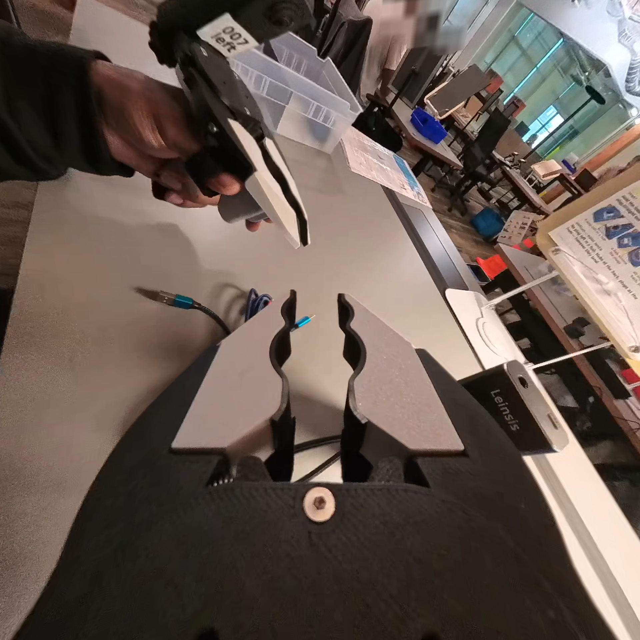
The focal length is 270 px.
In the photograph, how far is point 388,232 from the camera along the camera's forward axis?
1.787 feet

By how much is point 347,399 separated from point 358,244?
42.1cm

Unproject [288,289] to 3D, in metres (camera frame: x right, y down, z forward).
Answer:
(-0.039, -0.038, 0.332)

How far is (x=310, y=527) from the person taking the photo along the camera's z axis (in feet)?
0.157

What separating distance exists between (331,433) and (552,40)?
8.223 m

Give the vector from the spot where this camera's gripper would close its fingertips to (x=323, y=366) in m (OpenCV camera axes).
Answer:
(0.006, 0.066, 0.147)

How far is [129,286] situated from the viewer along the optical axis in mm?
238

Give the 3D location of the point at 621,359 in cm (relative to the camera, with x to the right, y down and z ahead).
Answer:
(163.7, 21.2, 145.6)

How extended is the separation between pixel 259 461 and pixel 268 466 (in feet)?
0.606

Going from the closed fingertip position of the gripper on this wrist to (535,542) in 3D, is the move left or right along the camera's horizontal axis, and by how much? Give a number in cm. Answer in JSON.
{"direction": "right", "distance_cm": 4.1}

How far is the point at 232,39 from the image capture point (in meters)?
0.204

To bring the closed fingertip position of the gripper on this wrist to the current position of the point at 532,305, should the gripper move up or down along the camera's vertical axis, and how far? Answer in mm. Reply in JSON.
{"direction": "up", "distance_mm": 71}

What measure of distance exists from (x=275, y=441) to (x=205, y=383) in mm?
27

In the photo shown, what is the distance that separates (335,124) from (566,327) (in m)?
1.532

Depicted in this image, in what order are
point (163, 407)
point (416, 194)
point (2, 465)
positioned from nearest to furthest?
1. point (163, 407)
2. point (2, 465)
3. point (416, 194)

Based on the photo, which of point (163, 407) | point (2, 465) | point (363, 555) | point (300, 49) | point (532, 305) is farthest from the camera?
point (532, 305)

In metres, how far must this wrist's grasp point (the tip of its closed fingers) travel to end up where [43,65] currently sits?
0.260

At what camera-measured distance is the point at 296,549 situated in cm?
4.5

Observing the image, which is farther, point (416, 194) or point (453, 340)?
point (416, 194)

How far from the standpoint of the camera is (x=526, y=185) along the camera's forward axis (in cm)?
370.9

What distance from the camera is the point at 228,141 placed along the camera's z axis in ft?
0.621

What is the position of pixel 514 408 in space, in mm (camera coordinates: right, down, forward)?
(112, 51, 154)

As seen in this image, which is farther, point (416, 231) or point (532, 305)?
point (532, 305)

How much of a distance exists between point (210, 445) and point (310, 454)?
0.665 feet

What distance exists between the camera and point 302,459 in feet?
0.781

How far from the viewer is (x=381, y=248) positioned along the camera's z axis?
498 millimetres

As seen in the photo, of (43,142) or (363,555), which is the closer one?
(363,555)
